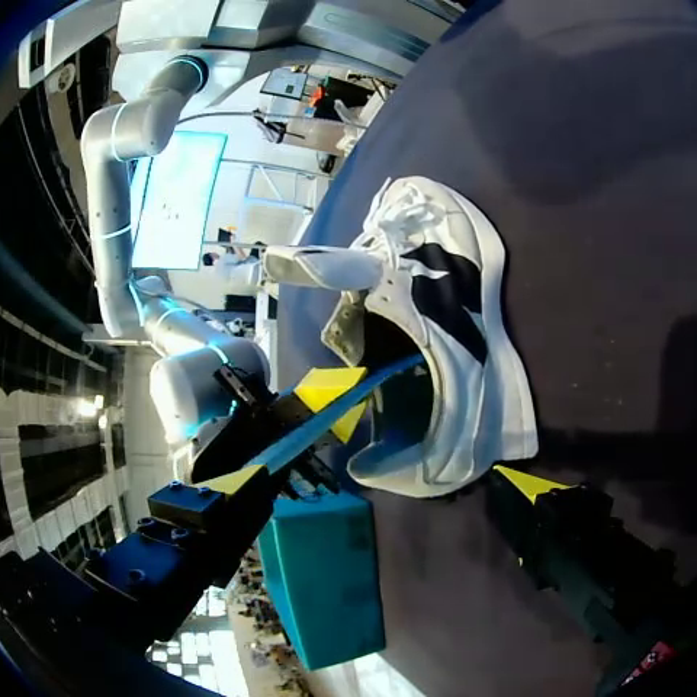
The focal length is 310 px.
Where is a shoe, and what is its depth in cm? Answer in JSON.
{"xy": [433, 282], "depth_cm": 20.0}
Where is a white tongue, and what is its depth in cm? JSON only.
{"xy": [317, 267], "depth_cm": 16.6}
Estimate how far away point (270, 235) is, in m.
3.891
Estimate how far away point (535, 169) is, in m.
0.187
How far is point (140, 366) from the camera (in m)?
5.825
